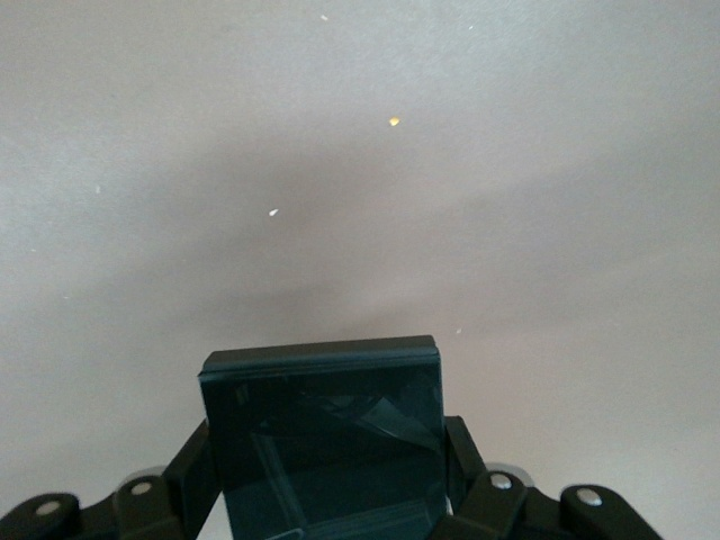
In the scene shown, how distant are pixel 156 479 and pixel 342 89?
191mm

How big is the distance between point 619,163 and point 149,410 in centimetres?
33.1

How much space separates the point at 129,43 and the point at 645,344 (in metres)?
0.35

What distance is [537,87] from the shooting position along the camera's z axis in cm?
22.7

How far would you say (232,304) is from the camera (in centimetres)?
26.6

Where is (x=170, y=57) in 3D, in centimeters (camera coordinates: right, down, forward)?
(-9.7, -10.8, 21.7)

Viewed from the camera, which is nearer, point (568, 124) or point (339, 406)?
point (339, 406)

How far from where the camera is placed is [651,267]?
26.4cm

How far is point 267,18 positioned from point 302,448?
0.20 metres

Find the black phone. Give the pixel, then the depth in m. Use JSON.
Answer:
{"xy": [326, 434], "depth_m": 0.130}

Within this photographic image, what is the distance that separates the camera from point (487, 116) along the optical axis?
23.2 centimetres

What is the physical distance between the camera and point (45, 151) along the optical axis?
0.758ft

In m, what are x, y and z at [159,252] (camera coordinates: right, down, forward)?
(-0.119, -0.011, 0.253)

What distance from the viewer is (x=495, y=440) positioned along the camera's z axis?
0.31m

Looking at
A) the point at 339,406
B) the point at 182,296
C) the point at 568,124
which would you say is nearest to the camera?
the point at 339,406

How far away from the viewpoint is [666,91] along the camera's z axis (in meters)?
0.23

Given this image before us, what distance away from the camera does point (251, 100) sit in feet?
0.74

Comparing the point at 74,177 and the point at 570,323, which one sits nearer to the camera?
the point at 74,177
